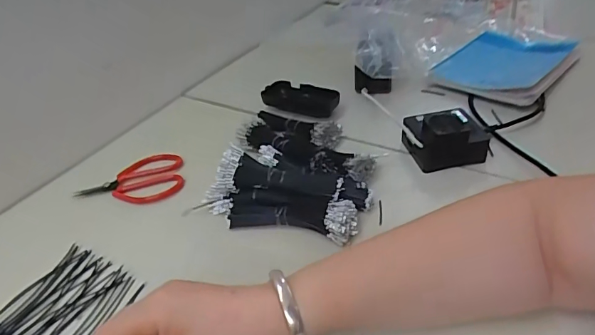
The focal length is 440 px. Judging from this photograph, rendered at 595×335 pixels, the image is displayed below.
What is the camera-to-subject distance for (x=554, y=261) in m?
0.327

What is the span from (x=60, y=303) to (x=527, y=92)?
22.95 inches

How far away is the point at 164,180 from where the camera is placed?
1.711 feet

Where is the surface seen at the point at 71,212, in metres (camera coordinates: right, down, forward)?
(-0.258, 0.051, 0.498)

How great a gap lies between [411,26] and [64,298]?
25.43 inches

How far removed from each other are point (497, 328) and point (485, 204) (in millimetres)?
96

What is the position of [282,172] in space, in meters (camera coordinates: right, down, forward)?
(-0.016, 0.006, 0.459)

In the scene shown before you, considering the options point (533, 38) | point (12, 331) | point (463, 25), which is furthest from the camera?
point (463, 25)

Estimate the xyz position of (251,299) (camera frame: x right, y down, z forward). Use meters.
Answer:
(-0.031, 0.088, 0.291)

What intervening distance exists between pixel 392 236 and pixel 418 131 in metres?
0.214

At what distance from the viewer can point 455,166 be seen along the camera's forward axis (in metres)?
0.488

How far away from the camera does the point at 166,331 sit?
0.917 feet

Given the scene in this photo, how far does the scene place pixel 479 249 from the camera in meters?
0.331

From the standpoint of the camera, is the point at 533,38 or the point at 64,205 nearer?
the point at 64,205

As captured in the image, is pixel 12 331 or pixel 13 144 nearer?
pixel 12 331

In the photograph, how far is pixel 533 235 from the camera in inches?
12.96

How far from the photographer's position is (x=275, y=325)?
28.9 centimetres

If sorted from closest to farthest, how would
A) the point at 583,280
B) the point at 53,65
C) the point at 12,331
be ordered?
1. the point at 583,280
2. the point at 12,331
3. the point at 53,65

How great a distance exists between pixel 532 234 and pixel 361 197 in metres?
0.163

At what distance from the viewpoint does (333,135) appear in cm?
53.5

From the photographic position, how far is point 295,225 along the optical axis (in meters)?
0.442

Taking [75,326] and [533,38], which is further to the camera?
[533,38]

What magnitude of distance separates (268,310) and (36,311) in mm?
240
